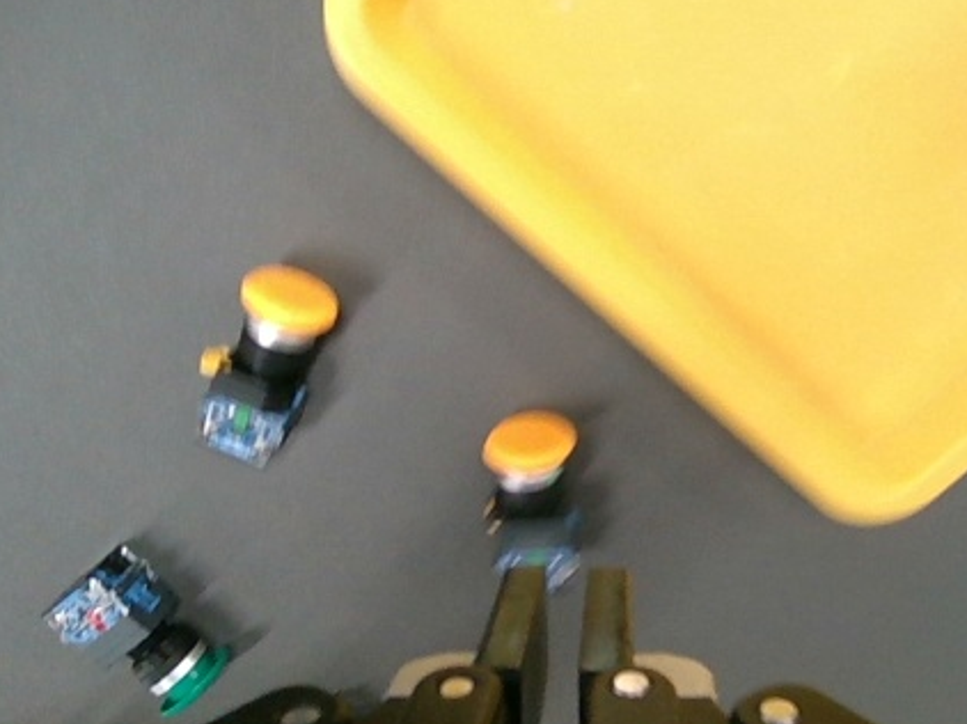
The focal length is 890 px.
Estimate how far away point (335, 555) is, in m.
0.427
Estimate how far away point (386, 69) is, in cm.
32.0
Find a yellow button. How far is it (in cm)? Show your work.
Pixel: (287, 296)
Endpoints: (244, 283), (335, 315)
Apparent span = sqrt((335 - 244)^2 + (315 - 283)^2) = 96 px
Real span: about 3.9 cm
Depth = focal length * real span / apparent span = 890 * 3.9 / 96 = 36.2 cm
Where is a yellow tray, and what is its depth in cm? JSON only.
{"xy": [878, 79], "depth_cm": 36.3}
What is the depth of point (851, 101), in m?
0.366
